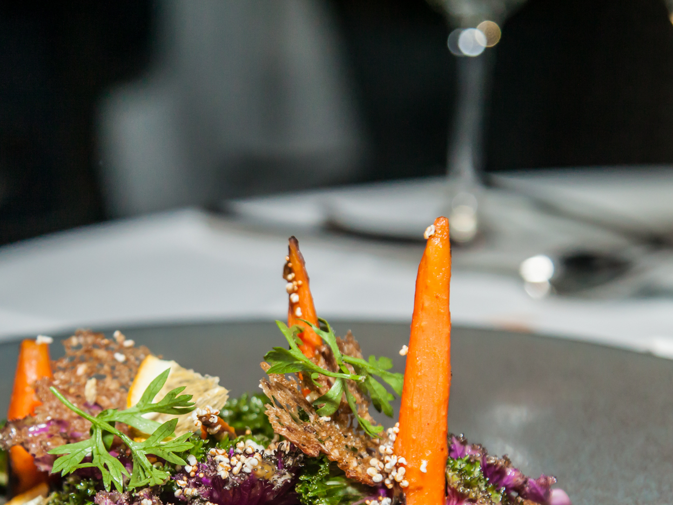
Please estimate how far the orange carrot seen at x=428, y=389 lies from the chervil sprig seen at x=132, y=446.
7.1 centimeters.
